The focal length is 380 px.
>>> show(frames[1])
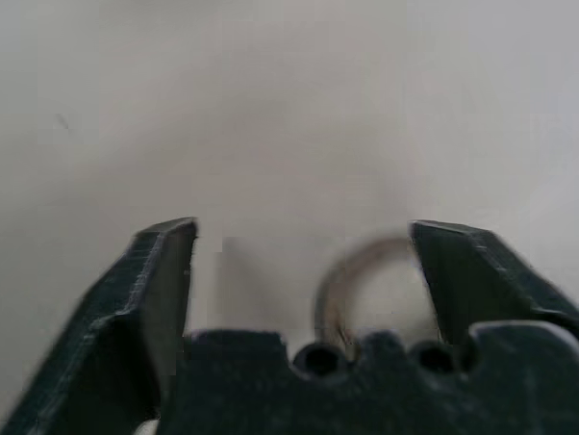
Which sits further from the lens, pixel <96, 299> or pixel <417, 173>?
Pixel <417, 173>.
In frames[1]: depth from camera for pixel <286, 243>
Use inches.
4.7 inches.
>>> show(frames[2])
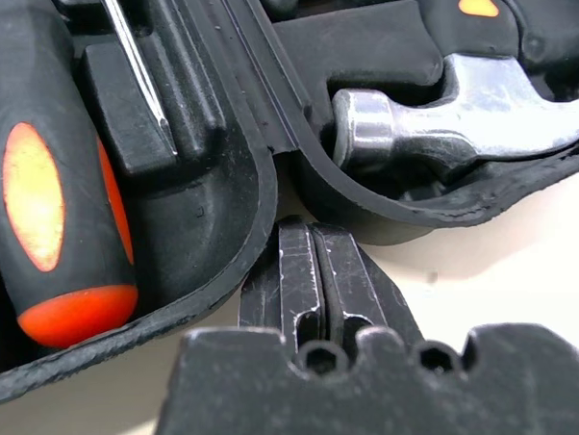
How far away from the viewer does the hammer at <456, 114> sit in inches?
4.7 inches.
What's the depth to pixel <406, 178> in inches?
4.7 inches.
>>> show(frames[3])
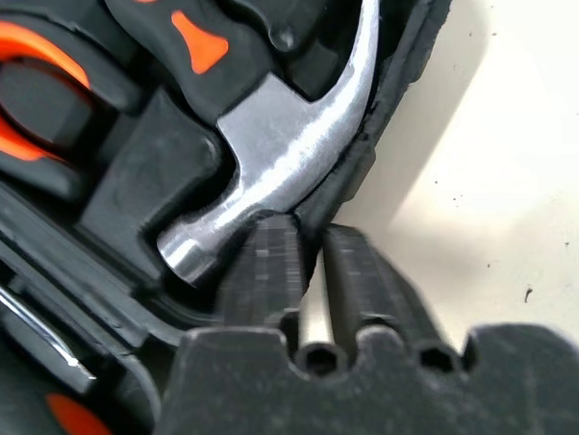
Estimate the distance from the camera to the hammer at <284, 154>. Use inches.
3.3 inches.
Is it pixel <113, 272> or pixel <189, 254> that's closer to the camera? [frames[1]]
Pixel <113, 272>.
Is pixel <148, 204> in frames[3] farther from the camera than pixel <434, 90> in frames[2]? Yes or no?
No.
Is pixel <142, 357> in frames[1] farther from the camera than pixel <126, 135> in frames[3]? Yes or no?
No.
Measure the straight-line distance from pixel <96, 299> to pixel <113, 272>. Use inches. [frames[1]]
0.3 inches.
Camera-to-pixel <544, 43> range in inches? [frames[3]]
4.8 inches.
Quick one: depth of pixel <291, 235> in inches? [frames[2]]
3.3 inches.
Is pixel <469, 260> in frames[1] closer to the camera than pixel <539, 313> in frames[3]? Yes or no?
Yes.
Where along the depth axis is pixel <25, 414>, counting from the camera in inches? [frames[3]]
4.4 inches.
